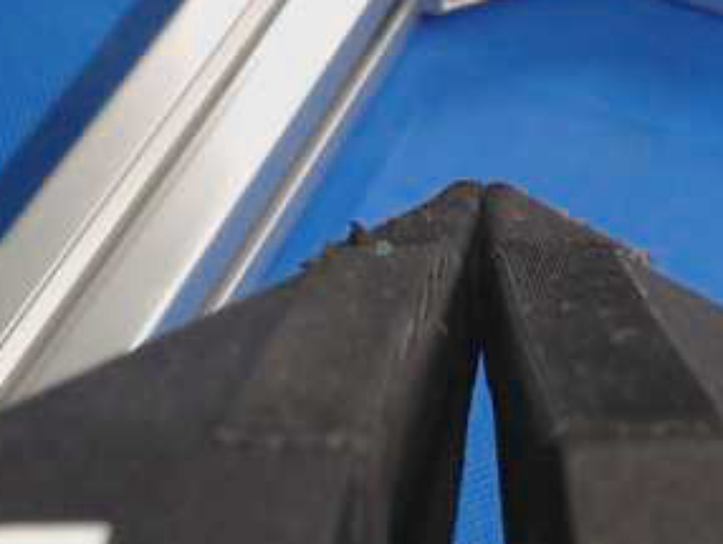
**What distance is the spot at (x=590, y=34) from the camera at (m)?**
Roughly 0.315 m.

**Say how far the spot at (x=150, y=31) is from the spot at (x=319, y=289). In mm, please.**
I get 213 mm.

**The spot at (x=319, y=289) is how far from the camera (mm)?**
111 mm.

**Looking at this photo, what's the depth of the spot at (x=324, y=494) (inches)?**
2.9 in or so.

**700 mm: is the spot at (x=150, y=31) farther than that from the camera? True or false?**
false

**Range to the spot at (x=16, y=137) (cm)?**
That's 29.8 cm.

